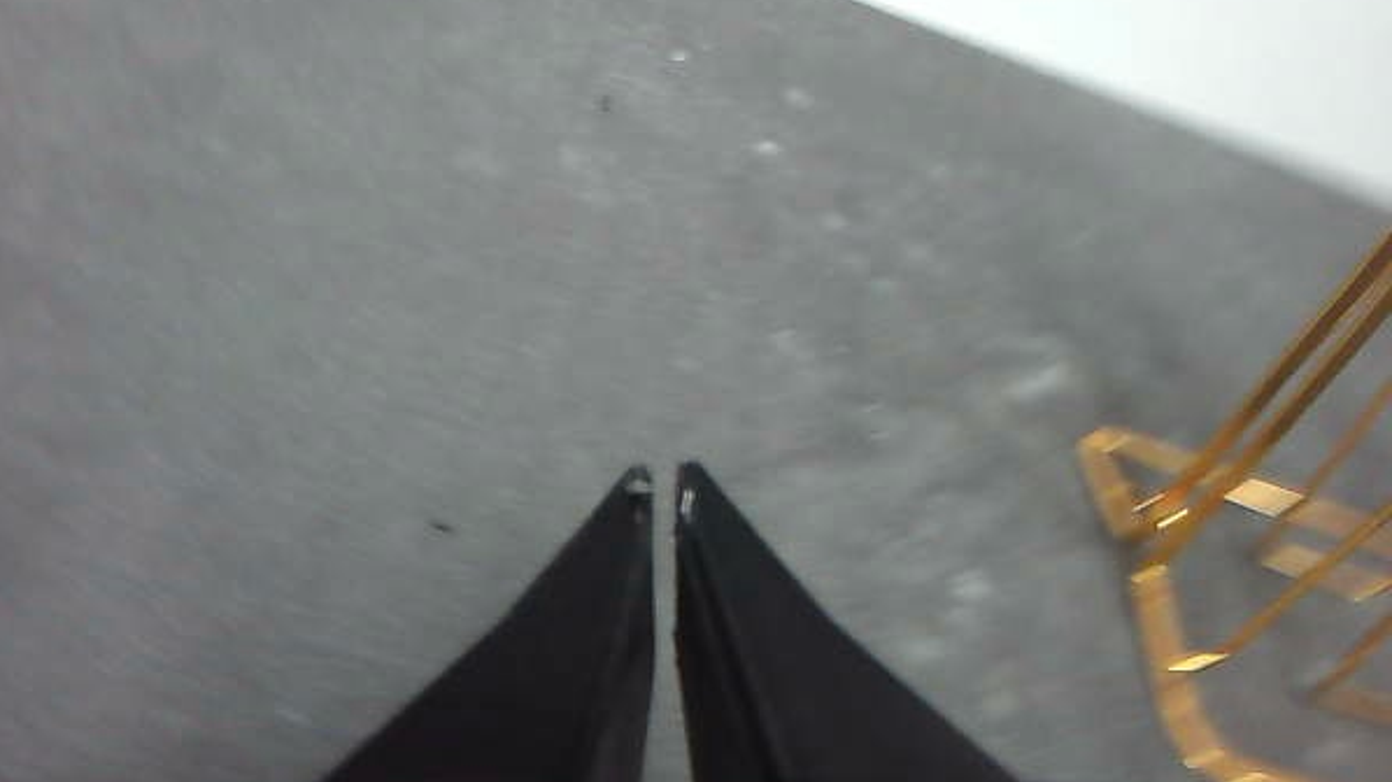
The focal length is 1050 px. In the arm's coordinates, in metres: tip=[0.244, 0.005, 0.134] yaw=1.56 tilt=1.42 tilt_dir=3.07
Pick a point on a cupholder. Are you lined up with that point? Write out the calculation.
Cupholder: at (1206, 569)
Going straight down, the gripper lands: below the picture
Error right in the picture ≈ 0.232 m
Error up in the picture ≈ 0.162 m
Picture right, in the arm's axes = (cos(yaw), sin(yaw)) = (cos(1.56), sin(1.56)) = (0.011, 1.000)
Picture up, in the arm's axes = (-sin(yaw), cos(yaw)) = (-1.000, 0.011)
Move = error right × picture right + error up × picture up = 0.232 × (0.011, 1.000) + 0.162 × (-1.000, 0.011) = (-0.159, 0.234) m
Goal = tip + move = (0.244, 0.005) + (-0.159, 0.234) = (0.085, 0.239) m
Distance to move = √((-0.159)² + 0.234²) = 0.283 m
Lined up (within 0.02 m)? 0.283 ≥ 0.02, so no
